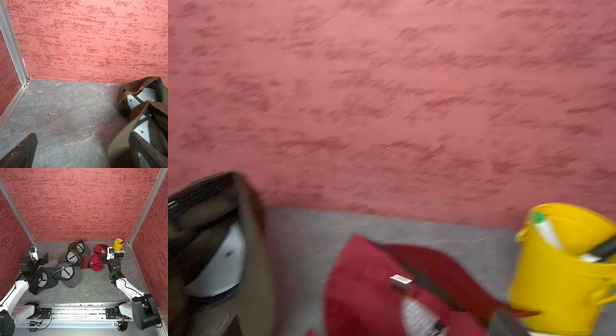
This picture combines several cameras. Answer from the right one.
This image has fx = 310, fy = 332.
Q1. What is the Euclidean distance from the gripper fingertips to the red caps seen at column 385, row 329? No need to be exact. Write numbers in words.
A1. Twenty-nine centimetres.

